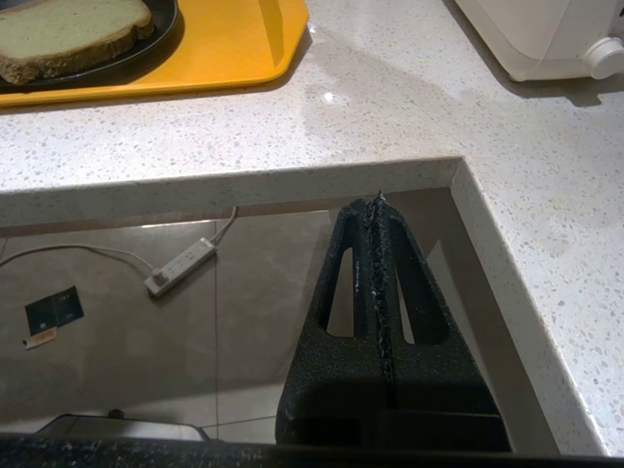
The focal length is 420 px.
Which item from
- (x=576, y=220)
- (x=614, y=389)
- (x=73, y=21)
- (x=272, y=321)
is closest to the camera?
(x=614, y=389)

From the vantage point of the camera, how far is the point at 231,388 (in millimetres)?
997

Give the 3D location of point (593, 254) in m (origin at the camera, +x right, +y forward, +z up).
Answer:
(0.180, 0.253, -0.013)

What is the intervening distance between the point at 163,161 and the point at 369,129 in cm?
14.7

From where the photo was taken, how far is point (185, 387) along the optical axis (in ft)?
3.286

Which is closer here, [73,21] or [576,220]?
[576,220]

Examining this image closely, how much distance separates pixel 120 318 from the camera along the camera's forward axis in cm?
110.1

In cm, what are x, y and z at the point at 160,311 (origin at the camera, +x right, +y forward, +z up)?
(-40.2, 111.6, -20.9)

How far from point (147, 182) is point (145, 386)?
2.889 feet

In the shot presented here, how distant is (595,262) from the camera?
25.0 cm

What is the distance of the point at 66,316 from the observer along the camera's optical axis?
3.580 ft

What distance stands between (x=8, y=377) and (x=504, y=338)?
116.5cm

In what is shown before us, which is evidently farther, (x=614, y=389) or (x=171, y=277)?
(x=171, y=277)

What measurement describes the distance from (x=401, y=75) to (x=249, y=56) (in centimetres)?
12.7

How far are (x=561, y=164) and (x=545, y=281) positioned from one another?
106 mm

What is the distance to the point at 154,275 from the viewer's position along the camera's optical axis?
114.7 cm

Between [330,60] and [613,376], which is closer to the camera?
[613,376]

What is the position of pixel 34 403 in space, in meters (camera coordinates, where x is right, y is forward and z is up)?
(-0.651, 0.982, -0.398)

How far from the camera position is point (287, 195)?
0.300 meters

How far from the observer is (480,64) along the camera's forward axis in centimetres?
35.6

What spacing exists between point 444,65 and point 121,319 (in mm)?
1035

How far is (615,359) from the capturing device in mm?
215

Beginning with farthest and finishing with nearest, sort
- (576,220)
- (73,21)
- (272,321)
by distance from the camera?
(272,321)
(73,21)
(576,220)
